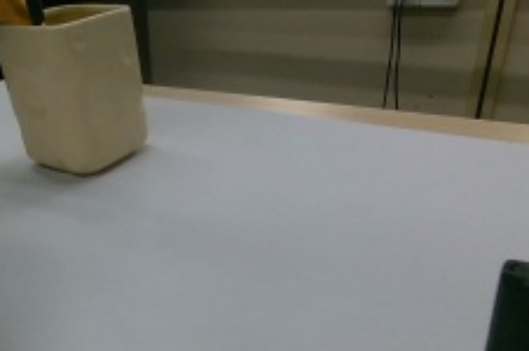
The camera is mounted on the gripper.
Jaw opening for the cup? Answer: Best guess: 10 centimeters.
Checking: how far is the cup from my camera right now? Answer: The cup sits about 33 centimeters away.
